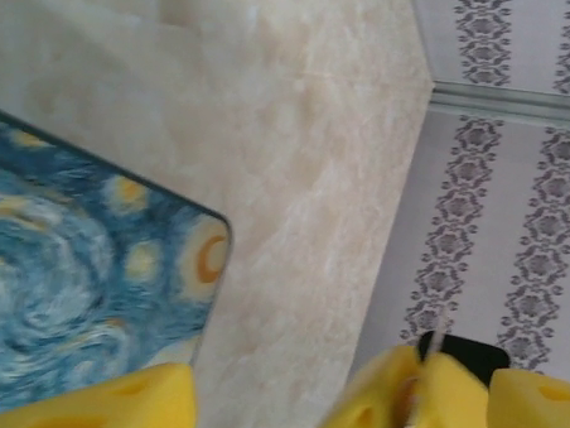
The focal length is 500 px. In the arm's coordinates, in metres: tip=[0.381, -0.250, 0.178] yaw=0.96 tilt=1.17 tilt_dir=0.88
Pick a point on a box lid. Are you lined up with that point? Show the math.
Box lid: pixel (57, 268)
Going straight down, the gripper lands at: (20, 275)
Error right in the picture ≈ 0.009 m
Error up in the picture ≈ -0.004 m
Picture right, in the arm's axes = (cos(yaw), sin(yaw)) = (cos(0.96), sin(0.96)) = (0.574, 0.819)
Picture up, in the arm's axes = (-sin(yaw), cos(yaw)) = (-0.819, 0.574)
Move = error right · picture right + error up · picture up = 0.009 · (0.574, 0.819) + (-0.004) · (-0.819, 0.574) = (0.008, 0.005) m
New position = tip + move = (0.381, -0.250) + (0.008, 0.005) = (0.389, -0.245) m
Length of the move = √(0.008² + 0.005²) = 0.009 m
Lined up (within 0.02 m)? 0.009 < 0.02, so yes
